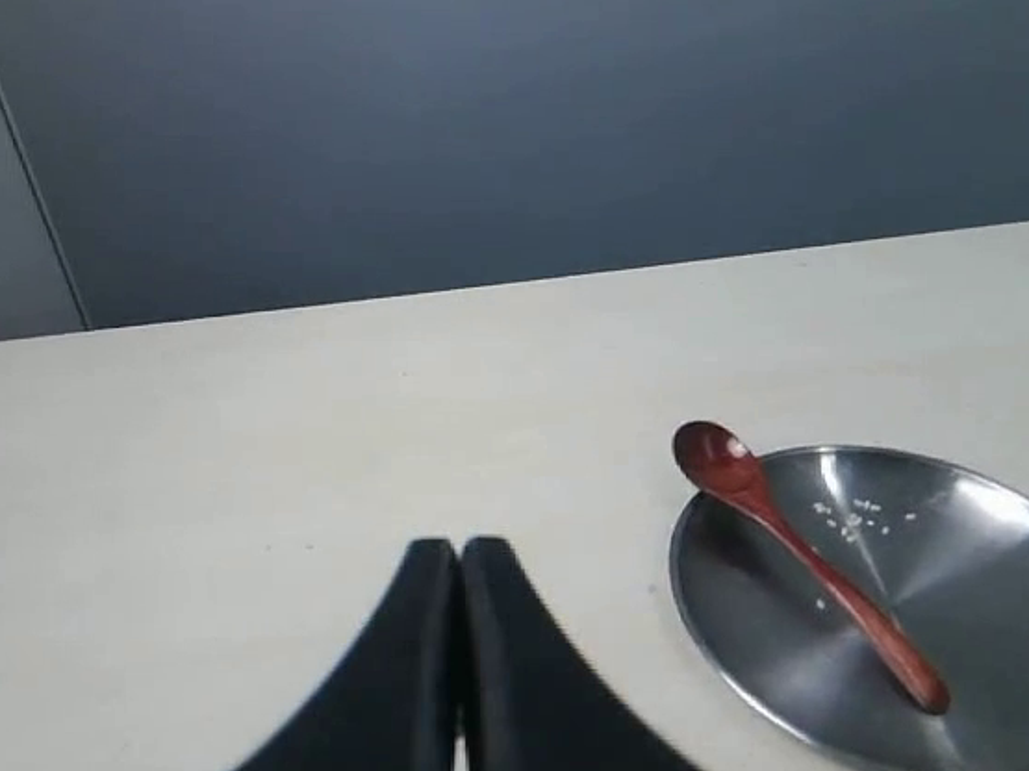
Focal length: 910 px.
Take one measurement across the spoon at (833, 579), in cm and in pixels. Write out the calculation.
Physical span ≈ 17.2 cm
Opposite edges: (681, 427), (948, 694)
Span in the image = √((948 - 681)² + (694 - 427)²) = 378 px
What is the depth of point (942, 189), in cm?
92.1
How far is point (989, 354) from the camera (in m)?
0.592
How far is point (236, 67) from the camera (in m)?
0.824
